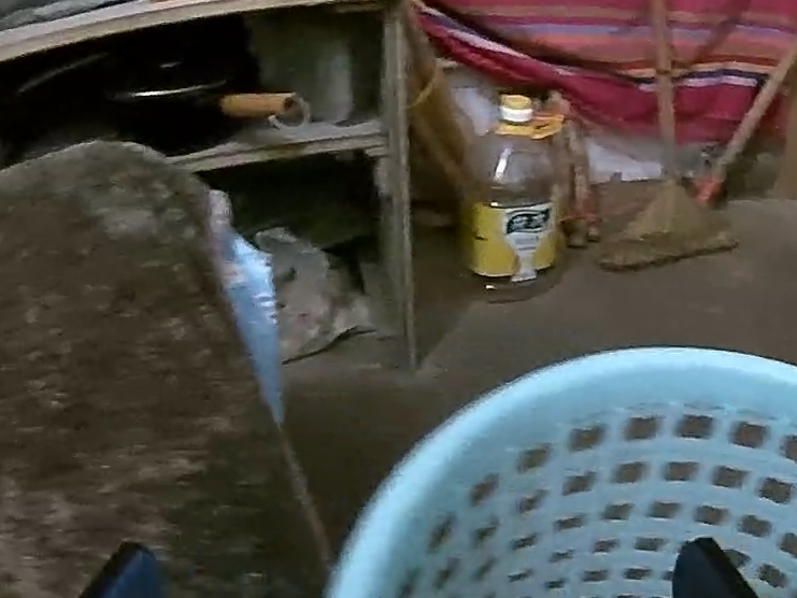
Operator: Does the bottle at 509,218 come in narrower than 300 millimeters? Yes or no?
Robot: Yes
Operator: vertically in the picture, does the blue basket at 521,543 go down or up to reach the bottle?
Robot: Up
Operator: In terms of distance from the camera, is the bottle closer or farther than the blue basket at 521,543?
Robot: Farther
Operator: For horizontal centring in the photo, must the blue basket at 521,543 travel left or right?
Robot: Left
